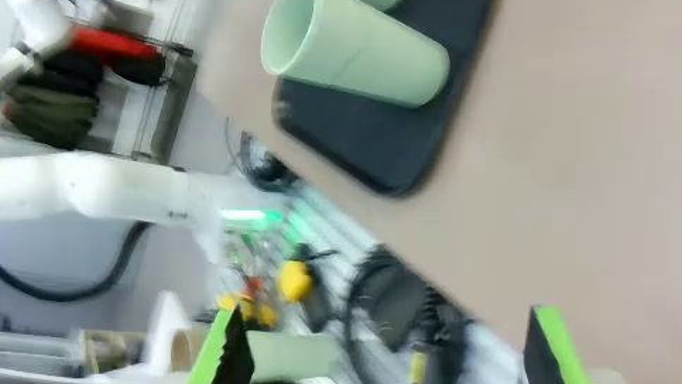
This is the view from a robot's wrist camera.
Hey, how wide's the mint cup at (326,38)?
1. 76 mm
2. 153 mm
3. 311 mm
1
Next: overall length of the mint cup at (326,38).
1. 1791 mm
2. 379 mm
3. 824 mm
4. 174 mm
4
Which is farther from the spot the photo was taken from, the tray at (387,144) or the mint cup at (326,38)?
1. the tray
2. the mint cup
1
